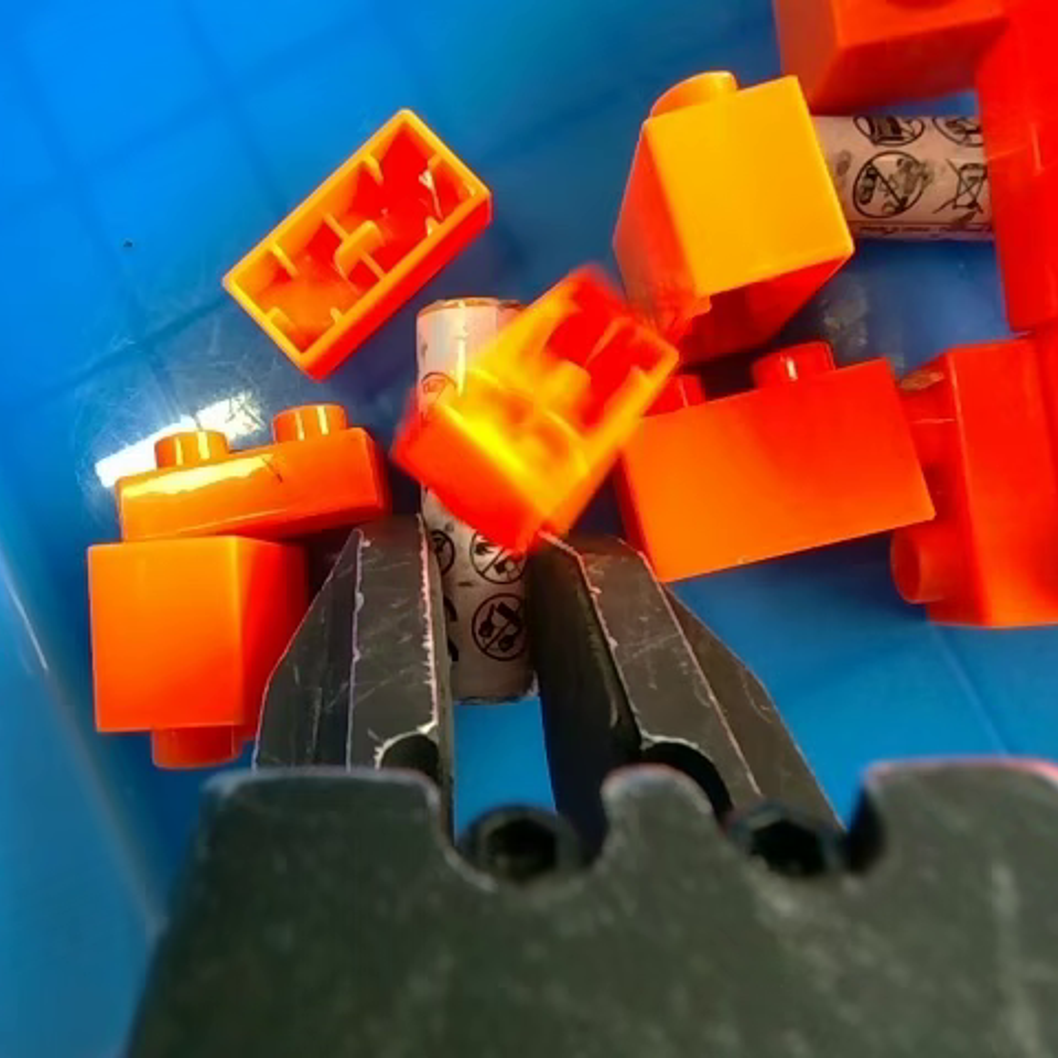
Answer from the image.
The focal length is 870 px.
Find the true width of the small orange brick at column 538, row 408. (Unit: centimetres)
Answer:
1.6 cm, roughly.
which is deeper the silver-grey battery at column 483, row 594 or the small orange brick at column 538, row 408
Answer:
I'd go with the silver-grey battery.
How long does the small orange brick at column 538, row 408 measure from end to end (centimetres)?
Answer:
About 2.8 cm.
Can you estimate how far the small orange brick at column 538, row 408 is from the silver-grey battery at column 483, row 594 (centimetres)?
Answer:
Just about 3.3 cm.
